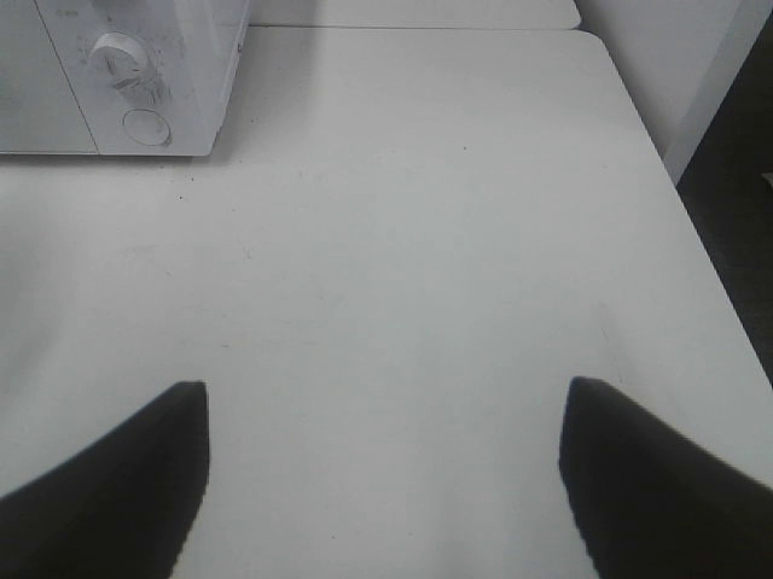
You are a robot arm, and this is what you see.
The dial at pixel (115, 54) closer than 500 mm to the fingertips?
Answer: yep
